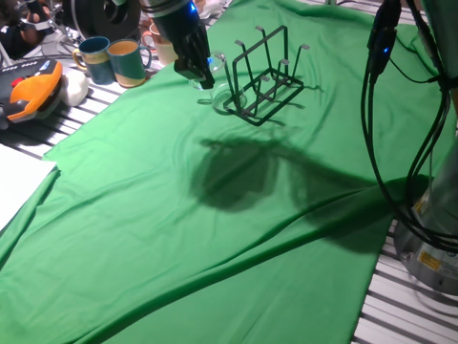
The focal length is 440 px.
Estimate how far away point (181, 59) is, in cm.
74.4
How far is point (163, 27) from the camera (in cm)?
72.0
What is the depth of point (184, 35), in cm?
73.0
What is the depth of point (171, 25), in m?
0.714
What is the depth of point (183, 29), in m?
0.722
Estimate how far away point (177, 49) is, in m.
0.748
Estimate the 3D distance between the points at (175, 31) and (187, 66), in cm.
6.0
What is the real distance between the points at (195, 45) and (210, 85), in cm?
9.0
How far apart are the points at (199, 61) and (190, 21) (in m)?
0.078
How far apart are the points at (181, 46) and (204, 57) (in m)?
0.076
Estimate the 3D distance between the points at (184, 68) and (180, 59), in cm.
1.6
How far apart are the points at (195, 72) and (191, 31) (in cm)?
7.1
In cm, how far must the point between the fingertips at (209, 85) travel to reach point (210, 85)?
2.0
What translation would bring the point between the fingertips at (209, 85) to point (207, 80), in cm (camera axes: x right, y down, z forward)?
0.0, -0.4, -2.7
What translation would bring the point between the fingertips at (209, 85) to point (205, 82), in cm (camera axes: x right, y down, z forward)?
-0.4, 0.0, -2.9
